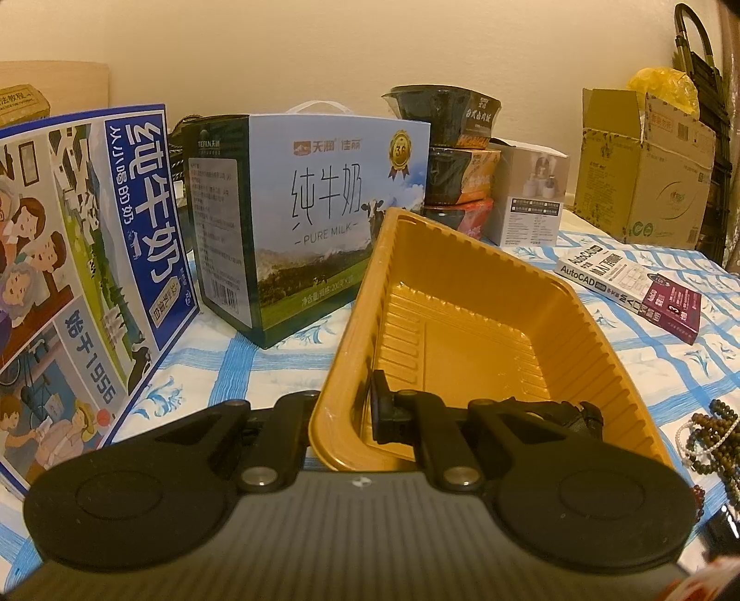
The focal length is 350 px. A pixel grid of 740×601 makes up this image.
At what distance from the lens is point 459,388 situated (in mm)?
234

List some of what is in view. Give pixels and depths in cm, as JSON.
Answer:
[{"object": "small white box", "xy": [532, 205], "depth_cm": 54.4}, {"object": "golden plastic tray", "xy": [463, 296], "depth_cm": 33.4}]

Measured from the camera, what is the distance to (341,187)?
0.315 metres

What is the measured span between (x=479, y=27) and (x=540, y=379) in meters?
1.158

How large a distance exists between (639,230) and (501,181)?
0.508 metres

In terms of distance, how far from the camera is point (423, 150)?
407 millimetres

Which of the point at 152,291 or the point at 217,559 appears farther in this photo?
the point at 152,291

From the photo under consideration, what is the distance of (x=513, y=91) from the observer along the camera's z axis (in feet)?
3.166

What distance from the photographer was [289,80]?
94.2 cm

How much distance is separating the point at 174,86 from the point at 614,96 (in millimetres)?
1362

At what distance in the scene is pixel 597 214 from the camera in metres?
0.786

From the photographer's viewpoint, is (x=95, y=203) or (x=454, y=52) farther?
(x=454, y=52)

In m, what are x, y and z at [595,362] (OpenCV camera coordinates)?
(0.190, 0.056, 0.226)

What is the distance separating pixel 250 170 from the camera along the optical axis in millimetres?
231

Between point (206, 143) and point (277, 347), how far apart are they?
194mm

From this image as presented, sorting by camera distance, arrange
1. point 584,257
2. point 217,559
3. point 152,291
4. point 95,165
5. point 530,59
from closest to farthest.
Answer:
point 217,559 → point 95,165 → point 152,291 → point 584,257 → point 530,59

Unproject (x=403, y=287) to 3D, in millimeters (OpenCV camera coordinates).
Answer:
(42, -5, 332)

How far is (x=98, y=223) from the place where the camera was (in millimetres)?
189
